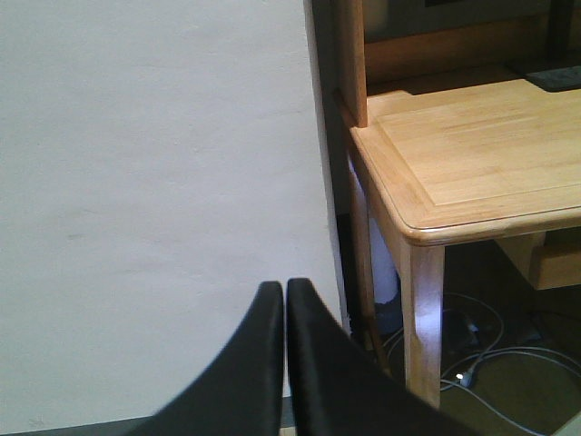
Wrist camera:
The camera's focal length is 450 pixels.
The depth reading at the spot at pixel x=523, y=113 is 677 mm.
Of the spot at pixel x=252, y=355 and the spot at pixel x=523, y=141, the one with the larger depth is the spot at pixel x=523, y=141.
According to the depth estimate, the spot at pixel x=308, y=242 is 832 mm from the camera.
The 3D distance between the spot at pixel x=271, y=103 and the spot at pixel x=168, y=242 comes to 320 mm.
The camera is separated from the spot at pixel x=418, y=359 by 603 mm.
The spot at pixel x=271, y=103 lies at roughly 696 mm from the camera.
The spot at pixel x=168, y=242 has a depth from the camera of 815 mm.
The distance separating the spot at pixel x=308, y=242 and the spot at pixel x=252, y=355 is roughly 755 mm.
